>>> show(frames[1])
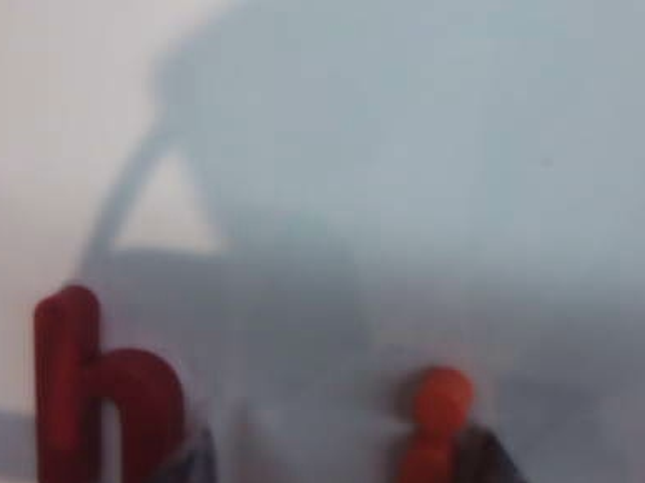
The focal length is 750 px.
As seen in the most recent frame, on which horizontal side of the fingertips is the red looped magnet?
Left
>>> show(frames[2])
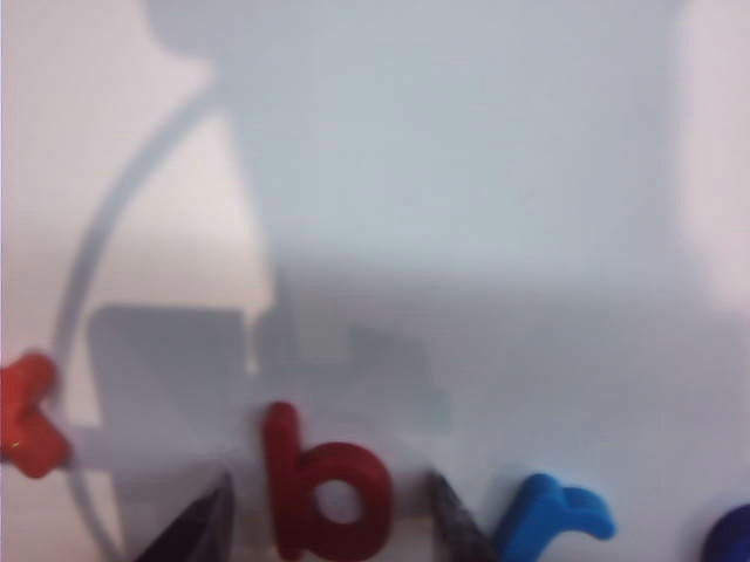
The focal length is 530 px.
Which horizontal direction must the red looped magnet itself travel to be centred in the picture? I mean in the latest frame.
Right
